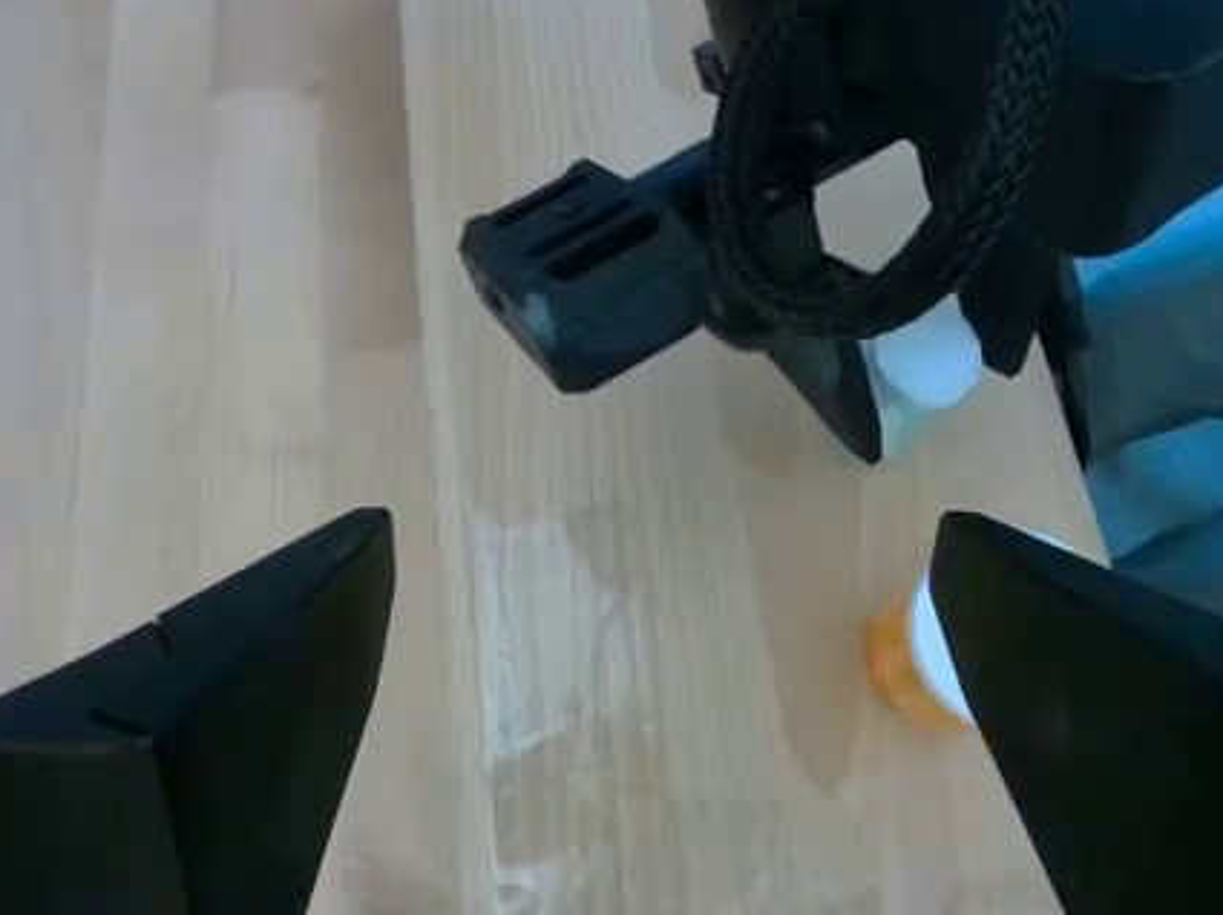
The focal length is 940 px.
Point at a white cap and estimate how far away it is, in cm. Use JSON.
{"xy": [928, 355], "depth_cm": 23.1}
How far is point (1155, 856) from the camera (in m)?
0.069
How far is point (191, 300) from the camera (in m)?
0.371
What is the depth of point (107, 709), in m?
0.063
